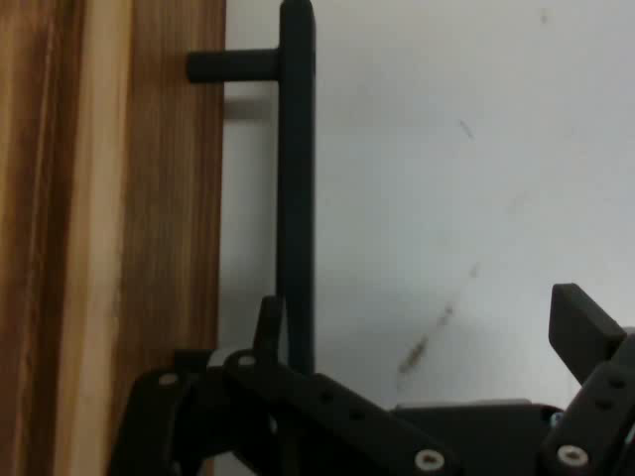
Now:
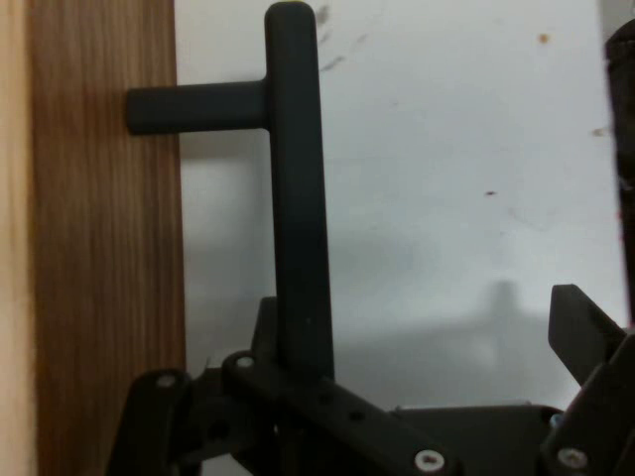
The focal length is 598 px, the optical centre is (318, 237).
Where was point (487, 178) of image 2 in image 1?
out of view
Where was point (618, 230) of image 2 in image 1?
out of view
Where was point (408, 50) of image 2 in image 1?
out of view
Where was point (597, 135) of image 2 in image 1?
out of view
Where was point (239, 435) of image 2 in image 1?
moved
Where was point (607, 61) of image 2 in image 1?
out of view
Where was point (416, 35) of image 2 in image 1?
out of view
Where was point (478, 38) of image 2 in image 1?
out of view
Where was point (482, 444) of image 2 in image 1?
on the gripper
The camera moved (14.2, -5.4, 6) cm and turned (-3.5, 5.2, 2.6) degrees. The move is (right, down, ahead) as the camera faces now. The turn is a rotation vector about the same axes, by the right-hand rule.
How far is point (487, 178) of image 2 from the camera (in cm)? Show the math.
Match in image 1: out of view, so can't triangulate
Depth: about 22.3 cm
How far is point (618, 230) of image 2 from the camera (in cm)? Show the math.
Match in image 1: out of view, so can't triangulate
Depth: about 22.0 cm
